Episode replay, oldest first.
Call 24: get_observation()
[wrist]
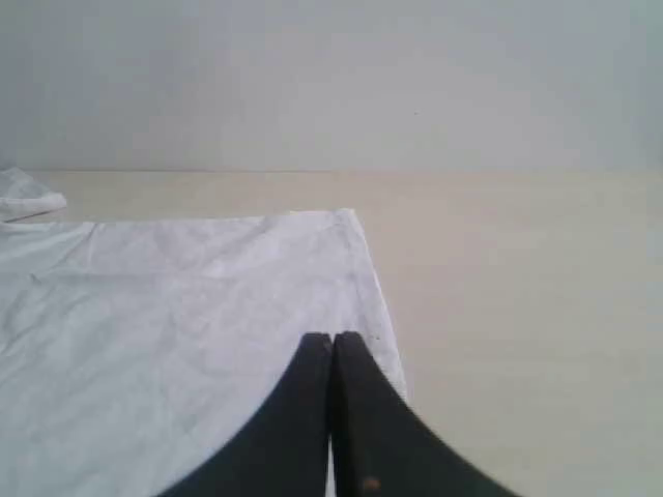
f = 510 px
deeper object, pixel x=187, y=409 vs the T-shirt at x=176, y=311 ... The T-shirt at x=176, y=311.
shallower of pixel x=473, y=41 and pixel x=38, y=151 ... Pixel x=473, y=41.
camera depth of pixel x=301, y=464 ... 67mm.
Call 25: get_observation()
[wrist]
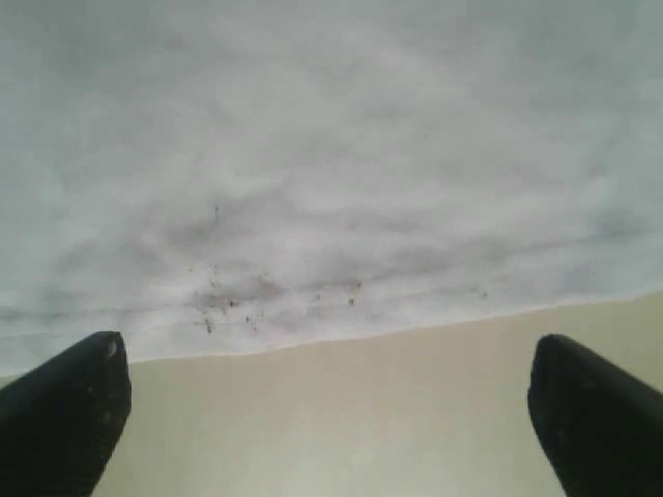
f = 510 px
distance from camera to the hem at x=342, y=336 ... 174mm.
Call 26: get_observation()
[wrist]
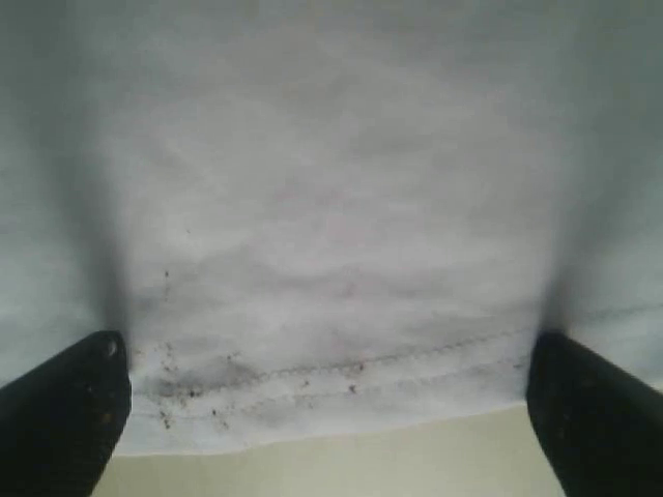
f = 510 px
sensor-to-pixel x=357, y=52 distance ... 103mm.
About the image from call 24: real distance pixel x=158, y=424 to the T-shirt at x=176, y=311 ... 113mm.
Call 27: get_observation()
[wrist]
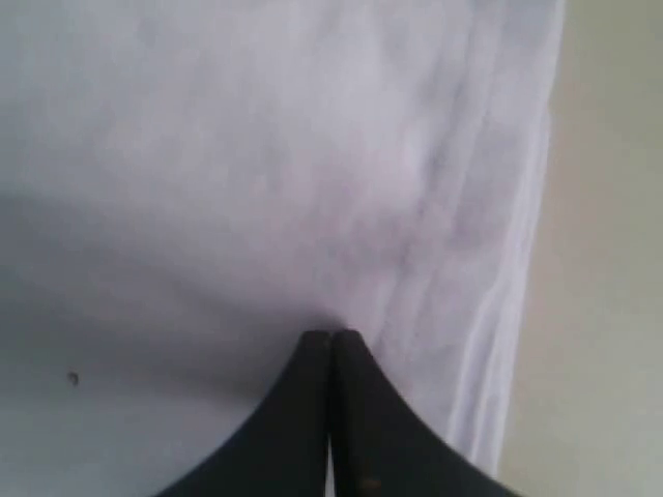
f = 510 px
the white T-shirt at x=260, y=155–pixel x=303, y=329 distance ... 41mm.
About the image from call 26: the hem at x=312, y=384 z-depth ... 127mm.
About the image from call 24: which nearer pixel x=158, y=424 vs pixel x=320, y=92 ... Pixel x=158, y=424.
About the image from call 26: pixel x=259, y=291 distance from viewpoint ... 121mm.
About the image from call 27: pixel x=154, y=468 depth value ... 117mm.
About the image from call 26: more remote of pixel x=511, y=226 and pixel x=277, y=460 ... Pixel x=277, y=460.
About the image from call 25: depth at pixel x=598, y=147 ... 152mm.
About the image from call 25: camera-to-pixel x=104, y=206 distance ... 161mm.
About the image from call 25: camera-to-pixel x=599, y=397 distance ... 94mm.
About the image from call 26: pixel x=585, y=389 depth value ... 98mm.
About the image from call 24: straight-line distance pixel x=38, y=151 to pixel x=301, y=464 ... 710mm.
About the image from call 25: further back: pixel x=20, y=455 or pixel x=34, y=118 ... Pixel x=34, y=118.
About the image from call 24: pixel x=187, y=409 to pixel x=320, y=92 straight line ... 400mm.
